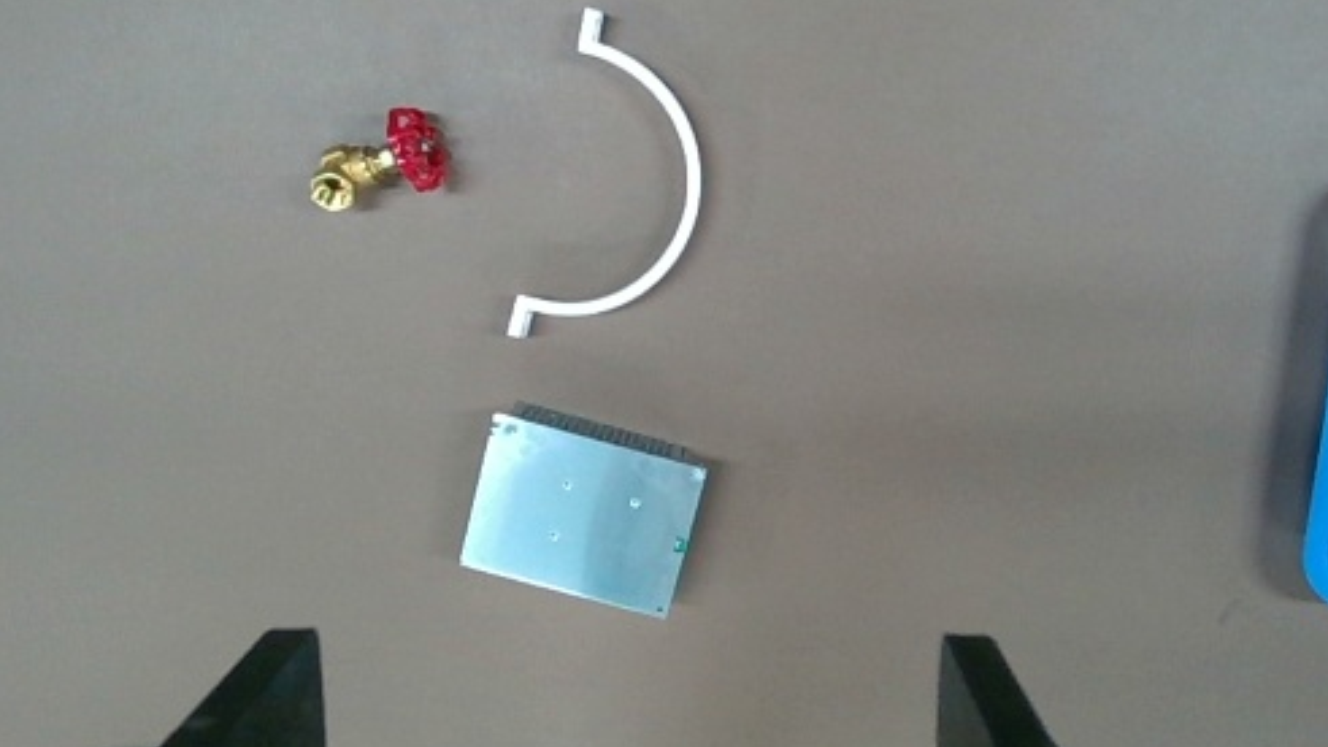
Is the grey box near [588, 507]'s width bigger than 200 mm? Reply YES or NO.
NO
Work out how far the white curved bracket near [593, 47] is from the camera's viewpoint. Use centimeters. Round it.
61 cm
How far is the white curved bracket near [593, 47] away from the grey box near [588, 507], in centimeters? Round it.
27 cm
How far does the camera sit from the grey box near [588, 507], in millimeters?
627 mm
